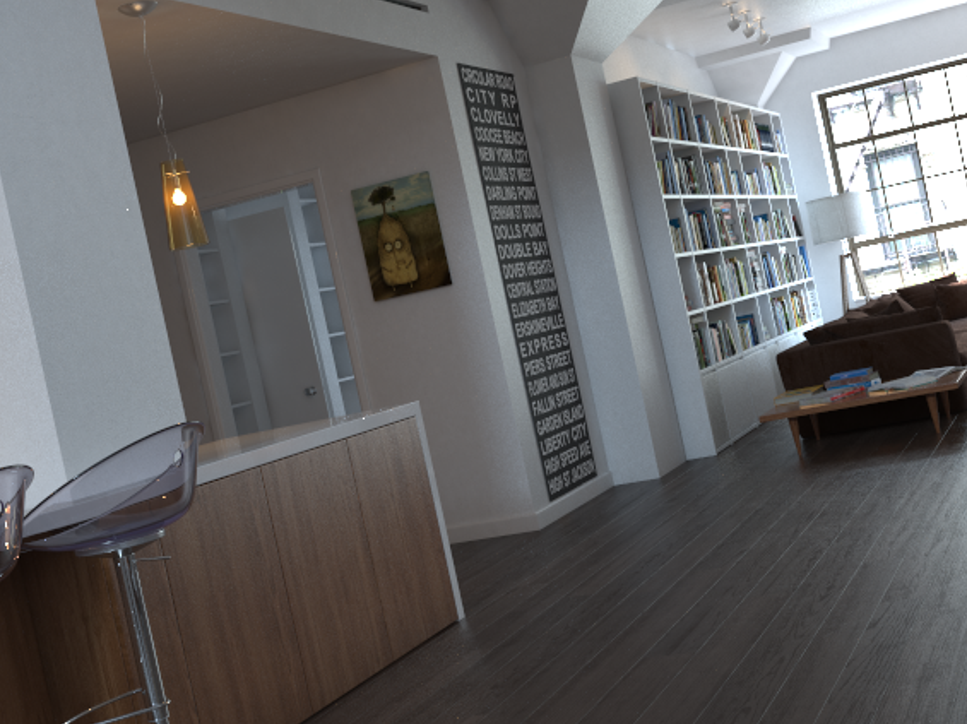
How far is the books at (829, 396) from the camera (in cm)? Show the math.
Edge pixels: (801, 402), (867, 387)
True span ≈ 38.6 cm
Apparent span = sqrt((867 - 801)^2 + (402 - 387)^2) = 68 px
Focal length ≈ 1520 px
Distance = focal length * true span / apparent span = 1520 * 38.6 / 68 = 862.8 cm
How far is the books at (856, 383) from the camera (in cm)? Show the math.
Edge pixels: (824, 384), (881, 382)
True span ≈ 34.3 cm
Apparent span = sqrt((881 - 824)^2 + (384 - 382)^2) = 57 px
Distance = focal length * true span / apparent span = 1520 * 34.3 / 57 = 914.7 cm
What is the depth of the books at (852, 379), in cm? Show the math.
Edge pixels: (824, 384), (880, 377)
True span ≈ 33.4 cm
Apparent span = sqrt((880 - 824)^2 + (384 - 377)^2) = 56 px
Distance = focal length * true span / apparent span = 1520 * 33.4 / 56 = 906.6 cm
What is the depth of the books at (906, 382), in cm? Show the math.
Edge pixels: (869, 393), (935, 375)
True span ≈ 38.4 cm
Apparent span = sqrt((935 - 869)^2 + (393 - 375)^2) = 68 px
Distance = focal length * true span / apparent span = 1520 * 38.4 / 68 = 858.4 cm
